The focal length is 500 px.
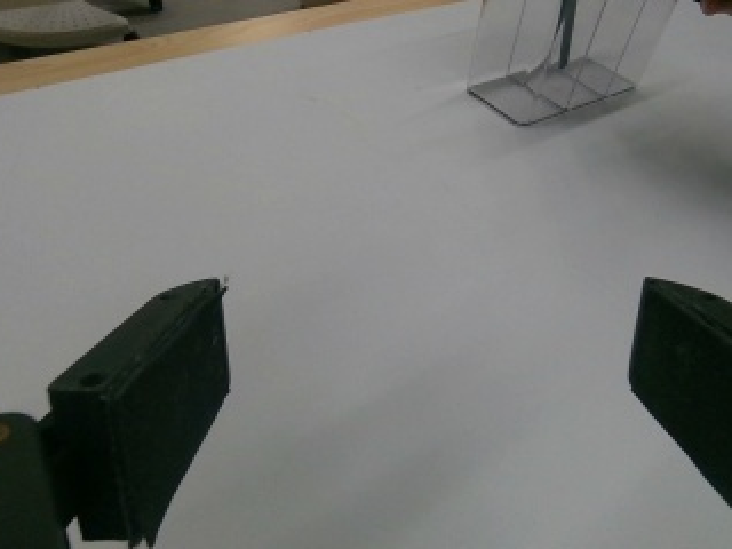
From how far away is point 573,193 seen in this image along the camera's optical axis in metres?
0.275

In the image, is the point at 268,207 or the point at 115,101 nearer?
the point at 268,207

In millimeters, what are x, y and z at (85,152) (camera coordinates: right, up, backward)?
(-157, 69, -278)

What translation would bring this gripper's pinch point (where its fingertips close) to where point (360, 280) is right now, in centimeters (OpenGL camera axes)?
(-1.5, 0.4, -11.1)

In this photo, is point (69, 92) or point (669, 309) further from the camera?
point (69, 92)

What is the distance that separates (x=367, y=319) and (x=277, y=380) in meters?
0.045

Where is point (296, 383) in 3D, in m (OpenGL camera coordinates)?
(-0.026, -0.041, -0.187)

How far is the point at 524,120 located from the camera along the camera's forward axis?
31.4cm

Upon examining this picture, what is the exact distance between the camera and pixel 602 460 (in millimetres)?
171

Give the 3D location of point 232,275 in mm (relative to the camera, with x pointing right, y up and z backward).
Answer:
(-59, 0, -222)

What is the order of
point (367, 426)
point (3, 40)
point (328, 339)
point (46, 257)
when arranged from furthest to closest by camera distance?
point (3, 40), point (46, 257), point (328, 339), point (367, 426)

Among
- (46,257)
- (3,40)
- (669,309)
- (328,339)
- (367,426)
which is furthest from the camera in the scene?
(3,40)

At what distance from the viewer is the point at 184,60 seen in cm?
35.9

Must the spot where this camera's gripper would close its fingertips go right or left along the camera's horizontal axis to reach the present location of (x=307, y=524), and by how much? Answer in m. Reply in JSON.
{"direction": "left", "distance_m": 0.031}

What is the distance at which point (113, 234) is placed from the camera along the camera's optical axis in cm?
23.6

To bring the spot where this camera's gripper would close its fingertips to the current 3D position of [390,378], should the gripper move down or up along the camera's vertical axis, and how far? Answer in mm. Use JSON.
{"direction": "down", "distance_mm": 33}

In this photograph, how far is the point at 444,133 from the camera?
12.14 inches

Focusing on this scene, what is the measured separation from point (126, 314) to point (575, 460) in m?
0.181

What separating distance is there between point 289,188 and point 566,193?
0.153m

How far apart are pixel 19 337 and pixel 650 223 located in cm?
30.0

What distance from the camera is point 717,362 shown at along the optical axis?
7.5 centimetres

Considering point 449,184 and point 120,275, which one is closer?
point 120,275

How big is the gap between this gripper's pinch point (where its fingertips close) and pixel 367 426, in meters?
0.081

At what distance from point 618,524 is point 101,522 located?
155mm

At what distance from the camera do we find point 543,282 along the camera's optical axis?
22.7 cm

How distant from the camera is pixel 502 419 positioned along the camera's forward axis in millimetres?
180

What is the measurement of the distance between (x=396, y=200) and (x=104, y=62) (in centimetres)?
28.7
